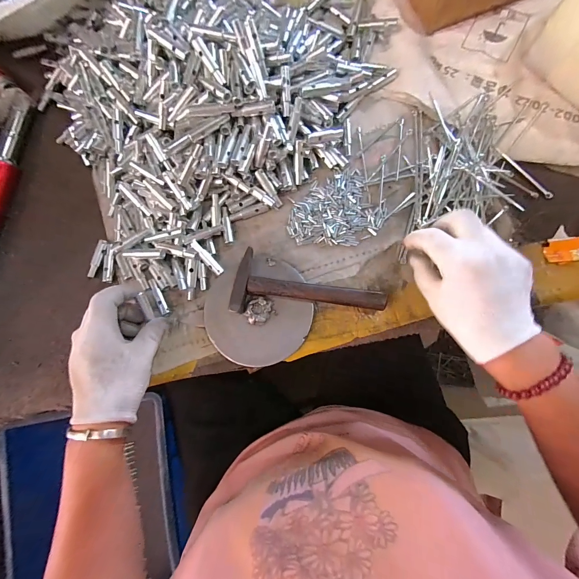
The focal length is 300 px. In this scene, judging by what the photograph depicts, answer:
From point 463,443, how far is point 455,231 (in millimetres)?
372

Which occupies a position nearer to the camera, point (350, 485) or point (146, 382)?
point (350, 485)

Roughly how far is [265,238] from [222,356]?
0.500 feet

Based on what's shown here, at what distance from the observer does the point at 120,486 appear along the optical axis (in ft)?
1.00

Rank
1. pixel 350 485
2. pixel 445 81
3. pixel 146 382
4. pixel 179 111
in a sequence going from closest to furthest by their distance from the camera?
pixel 350 485 < pixel 146 382 < pixel 179 111 < pixel 445 81

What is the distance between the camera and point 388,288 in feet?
1.13

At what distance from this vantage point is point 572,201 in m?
0.34

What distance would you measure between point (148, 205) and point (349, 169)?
259 millimetres

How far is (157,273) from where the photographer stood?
0.37m

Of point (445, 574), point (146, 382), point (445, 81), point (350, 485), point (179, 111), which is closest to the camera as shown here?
point (445, 574)

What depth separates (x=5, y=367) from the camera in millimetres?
384

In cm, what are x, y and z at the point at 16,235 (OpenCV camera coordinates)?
(-37.3, -7.3, 40.5)

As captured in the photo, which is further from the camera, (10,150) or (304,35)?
(10,150)

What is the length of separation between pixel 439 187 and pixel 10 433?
0.80 metres

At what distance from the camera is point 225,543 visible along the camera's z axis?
246 mm

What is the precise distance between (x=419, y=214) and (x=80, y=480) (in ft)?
1.48

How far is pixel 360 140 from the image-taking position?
0.37 meters

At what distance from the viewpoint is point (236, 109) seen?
1.088ft

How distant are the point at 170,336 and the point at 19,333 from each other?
208 mm

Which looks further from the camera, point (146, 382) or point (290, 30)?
point (290, 30)

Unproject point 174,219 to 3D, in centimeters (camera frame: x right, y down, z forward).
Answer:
(-14.2, -8.7, 36.7)

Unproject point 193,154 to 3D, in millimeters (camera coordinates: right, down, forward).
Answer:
(-110, -155, 341)

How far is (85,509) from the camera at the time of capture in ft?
0.93
